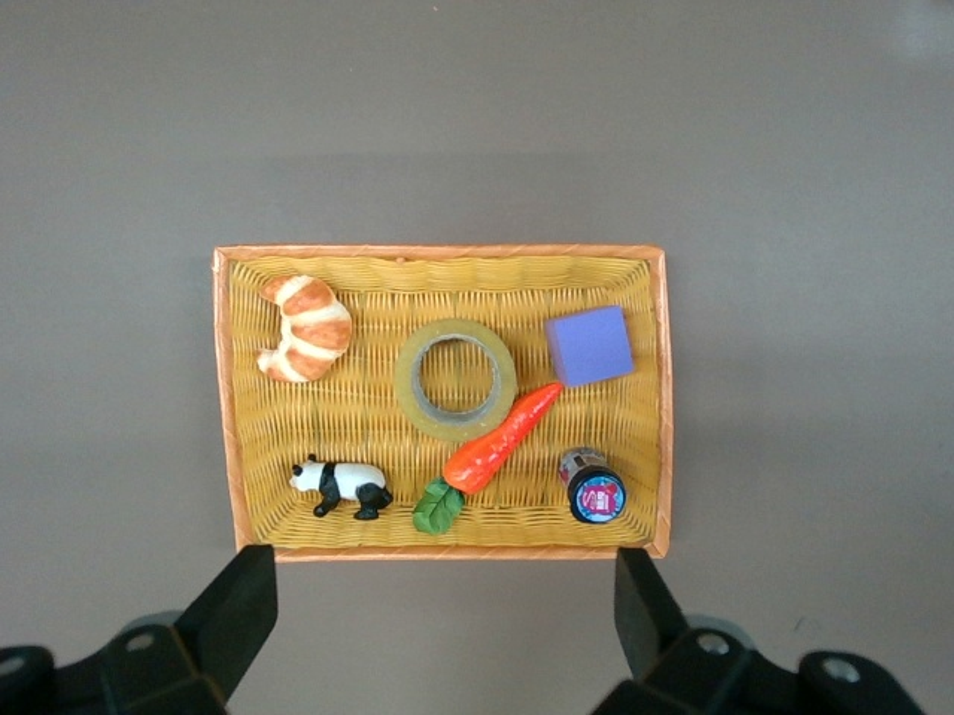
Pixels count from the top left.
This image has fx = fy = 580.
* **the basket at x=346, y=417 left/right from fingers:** 0.124 meters left
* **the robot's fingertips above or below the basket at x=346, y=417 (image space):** below
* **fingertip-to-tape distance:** 0.362 meters
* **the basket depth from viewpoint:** 0.570 meters
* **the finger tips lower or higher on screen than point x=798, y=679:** higher
